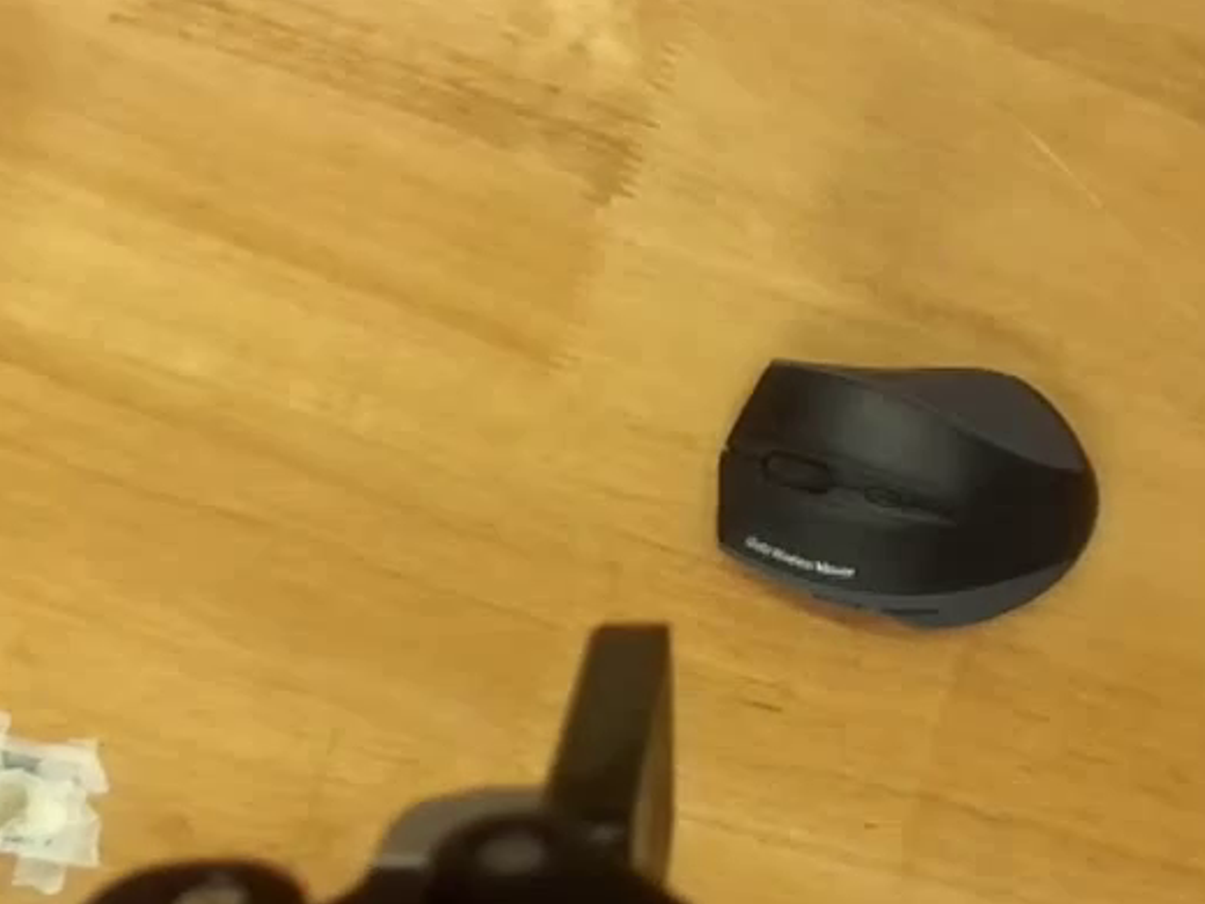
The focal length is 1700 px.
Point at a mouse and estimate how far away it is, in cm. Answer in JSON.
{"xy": [907, 497], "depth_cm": 43.4}
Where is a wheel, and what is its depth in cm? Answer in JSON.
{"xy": [795, 471], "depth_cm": 43.6}
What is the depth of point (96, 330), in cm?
43.9
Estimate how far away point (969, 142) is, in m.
0.460
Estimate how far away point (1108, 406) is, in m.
0.476
